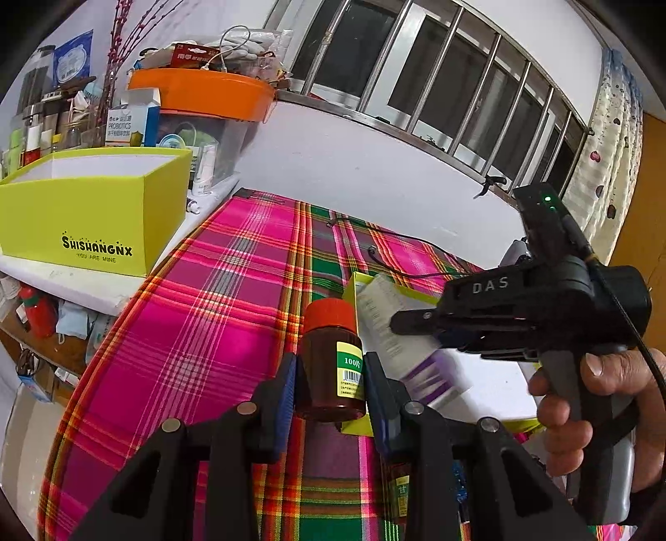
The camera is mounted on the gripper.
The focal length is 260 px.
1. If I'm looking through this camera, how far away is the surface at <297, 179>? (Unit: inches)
23.3 inches
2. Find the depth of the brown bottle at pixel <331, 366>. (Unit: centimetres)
10.1 centimetres
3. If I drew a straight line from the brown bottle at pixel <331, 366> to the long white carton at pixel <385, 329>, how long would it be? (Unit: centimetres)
10.3 centimetres
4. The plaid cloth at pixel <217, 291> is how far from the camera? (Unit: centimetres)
21.4 centimetres
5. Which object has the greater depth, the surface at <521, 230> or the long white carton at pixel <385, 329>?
the surface at <521, 230>
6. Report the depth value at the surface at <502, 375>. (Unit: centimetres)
24.9 centimetres
